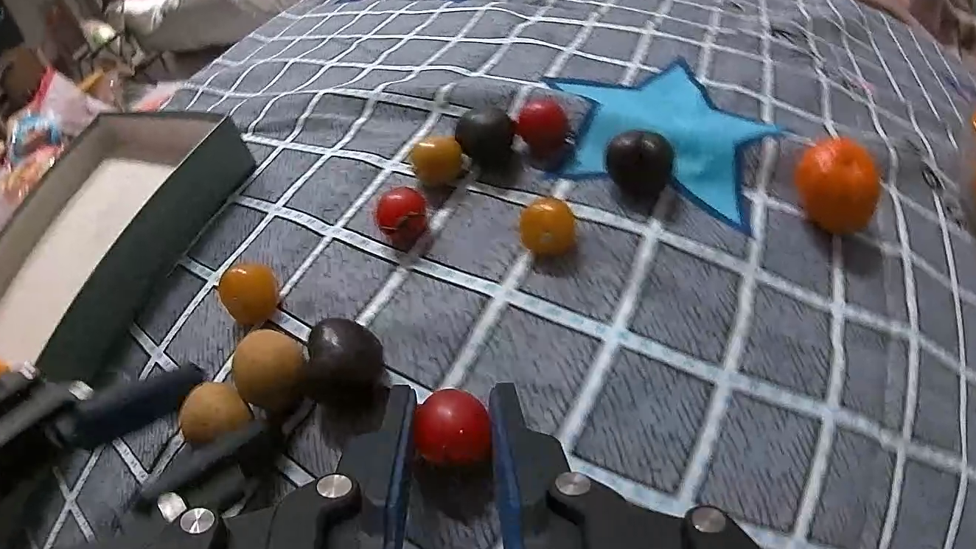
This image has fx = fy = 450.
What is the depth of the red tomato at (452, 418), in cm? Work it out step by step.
Physical size: about 2.0 cm
Endpoints: (452, 388), (452, 466)
Size in the image = 466 - 388 = 78 px
Depth = focal length * physical size / size in the image = 450 * 2.0 / 78 = 11.5 cm
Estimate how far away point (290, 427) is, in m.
0.138
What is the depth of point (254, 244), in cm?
19.0
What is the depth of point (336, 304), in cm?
16.3
